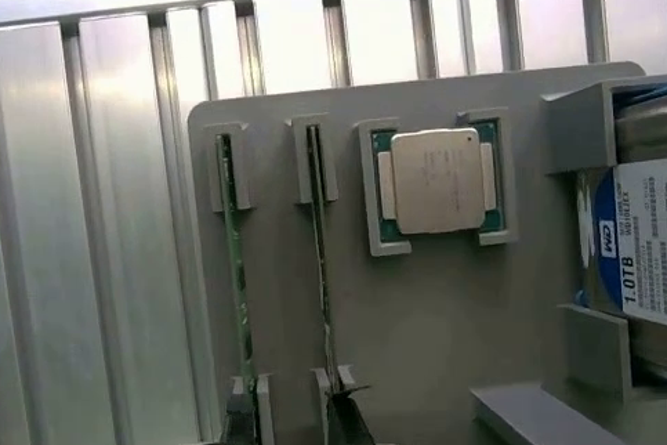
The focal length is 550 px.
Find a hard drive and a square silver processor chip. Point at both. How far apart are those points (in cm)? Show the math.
Hard drive: pixel (663, 253), depth ~ 19.0 cm
Square silver processor chip: pixel (435, 177), depth ~ 22.9 cm
Gap across the image ~ 7.6 cm
Depth gap = 22.9 - 19.0 = 3.9 cm
Distance = sqrt(gap across the image**2 + depth gap**2) = sqrt(7.6**2 + 3.9**2) = 8.5 cm
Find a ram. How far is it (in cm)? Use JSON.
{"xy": [322, 253], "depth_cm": 22.9}
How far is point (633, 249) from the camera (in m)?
0.205
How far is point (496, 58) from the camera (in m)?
0.249
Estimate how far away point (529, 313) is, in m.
0.247
